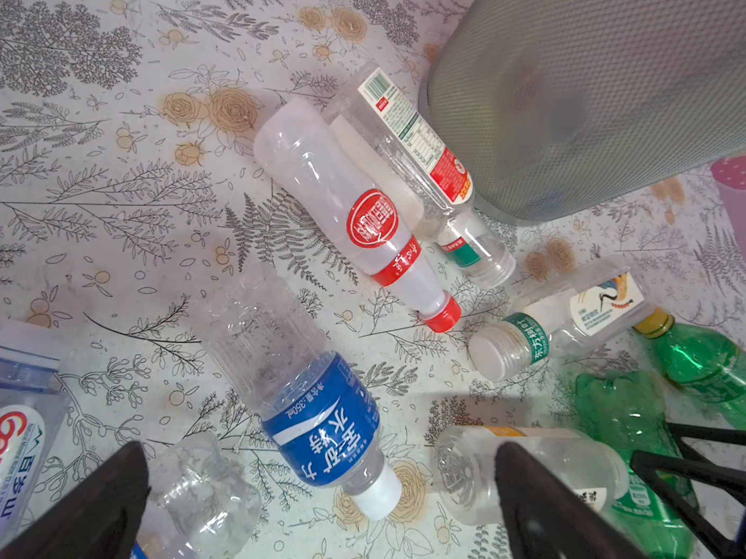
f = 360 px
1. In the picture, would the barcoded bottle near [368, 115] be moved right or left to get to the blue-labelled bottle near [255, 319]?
Left.
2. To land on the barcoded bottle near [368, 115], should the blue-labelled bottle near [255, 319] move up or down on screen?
Up.
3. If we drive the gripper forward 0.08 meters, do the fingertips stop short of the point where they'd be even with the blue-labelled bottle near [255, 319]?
Yes.
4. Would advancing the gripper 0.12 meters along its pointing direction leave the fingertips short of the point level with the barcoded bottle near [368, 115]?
Yes.
